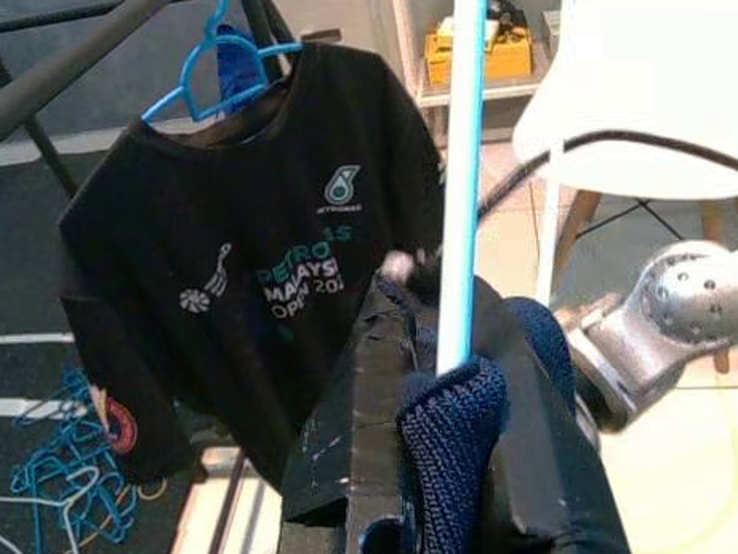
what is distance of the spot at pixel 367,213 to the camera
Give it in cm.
68.3 centimeters
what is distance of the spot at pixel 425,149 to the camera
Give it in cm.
69.8 centimeters
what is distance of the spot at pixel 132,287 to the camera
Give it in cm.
60.1 centimeters
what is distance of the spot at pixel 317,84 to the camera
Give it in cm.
58.0 centimeters
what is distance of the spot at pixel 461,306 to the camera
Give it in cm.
6.7 centimeters
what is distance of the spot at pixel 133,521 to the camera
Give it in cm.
105.7 centimeters
